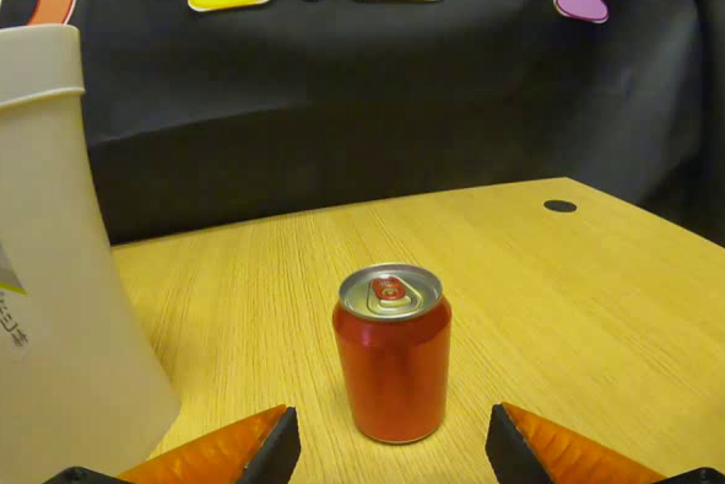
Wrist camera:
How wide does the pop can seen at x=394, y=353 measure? 5.3 cm
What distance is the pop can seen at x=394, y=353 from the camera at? 17.2 cm
